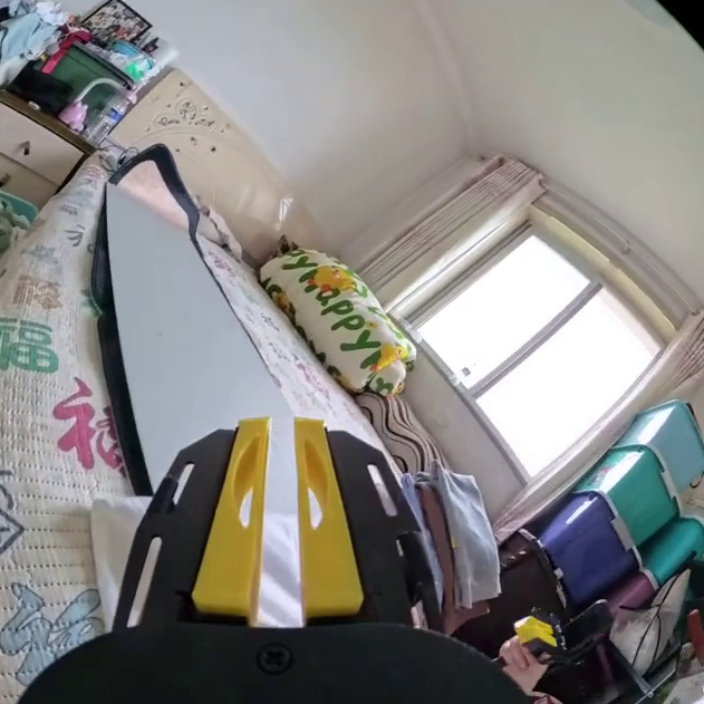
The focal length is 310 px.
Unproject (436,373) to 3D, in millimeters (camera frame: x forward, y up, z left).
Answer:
(2292, -140, -623)

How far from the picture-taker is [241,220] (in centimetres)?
213.0

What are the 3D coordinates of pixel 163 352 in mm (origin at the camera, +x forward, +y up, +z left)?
(458, 10, 309)

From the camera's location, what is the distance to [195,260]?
3.646ft

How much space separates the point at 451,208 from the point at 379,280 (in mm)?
968

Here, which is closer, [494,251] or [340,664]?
[340,664]

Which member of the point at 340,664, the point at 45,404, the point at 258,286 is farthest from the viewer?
the point at 258,286

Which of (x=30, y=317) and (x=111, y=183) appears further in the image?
(x=111, y=183)

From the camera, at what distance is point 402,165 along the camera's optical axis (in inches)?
106.95

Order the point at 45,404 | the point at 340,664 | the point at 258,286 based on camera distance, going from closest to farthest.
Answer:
the point at 340,664 < the point at 45,404 < the point at 258,286

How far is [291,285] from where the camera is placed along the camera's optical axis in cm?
198.3

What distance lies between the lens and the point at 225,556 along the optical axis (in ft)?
0.19

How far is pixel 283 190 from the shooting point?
2.27 meters

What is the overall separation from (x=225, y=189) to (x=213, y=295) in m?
1.42

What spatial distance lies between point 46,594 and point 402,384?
209.9cm

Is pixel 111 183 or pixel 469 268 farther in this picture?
pixel 469 268

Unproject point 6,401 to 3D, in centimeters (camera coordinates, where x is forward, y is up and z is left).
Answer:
(17.1, -2.8, 32.1)

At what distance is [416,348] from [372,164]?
5.397ft

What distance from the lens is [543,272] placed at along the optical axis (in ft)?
8.43

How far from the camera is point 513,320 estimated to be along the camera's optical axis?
8.191 feet

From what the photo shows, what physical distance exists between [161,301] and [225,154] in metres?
1.79

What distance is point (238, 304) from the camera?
3.959 ft

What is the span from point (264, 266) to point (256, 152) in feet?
2.84
